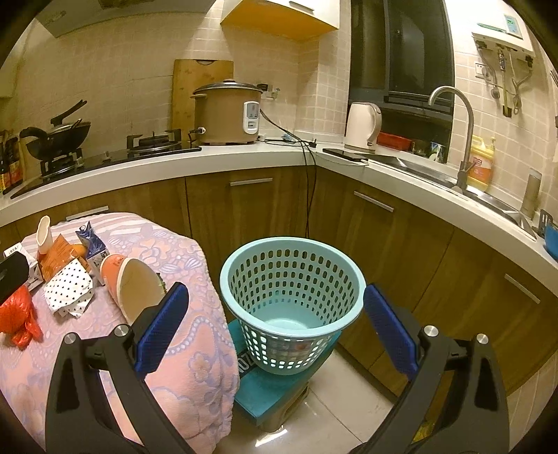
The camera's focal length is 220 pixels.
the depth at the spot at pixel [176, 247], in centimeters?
34.2cm from the camera.
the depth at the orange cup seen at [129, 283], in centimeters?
16.6cm from the camera.
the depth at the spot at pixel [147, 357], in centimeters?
6.1cm from the camera.
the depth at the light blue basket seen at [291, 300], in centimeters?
55.3cm from the camera.
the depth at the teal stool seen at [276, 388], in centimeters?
39.3cm from the camera.
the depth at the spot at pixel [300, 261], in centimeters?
50.5cm from the camera.
